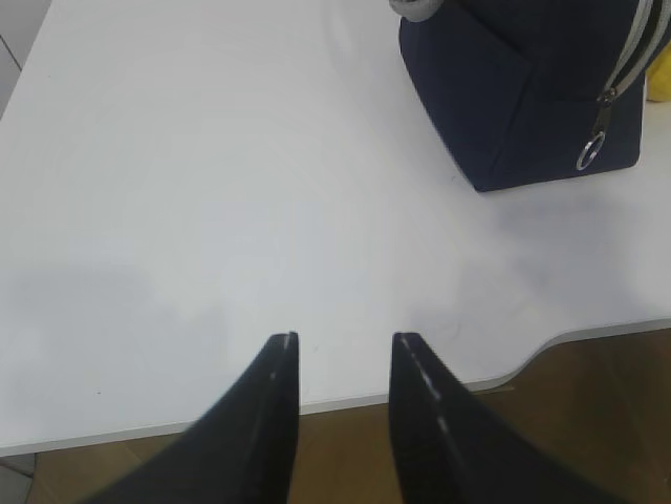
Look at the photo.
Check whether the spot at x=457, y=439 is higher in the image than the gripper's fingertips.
No.
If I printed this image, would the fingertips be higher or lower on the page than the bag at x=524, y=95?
Lower.
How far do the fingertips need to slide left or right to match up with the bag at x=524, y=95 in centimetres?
12.0 cm right.
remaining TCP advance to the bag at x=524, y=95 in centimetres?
25.3 cm.
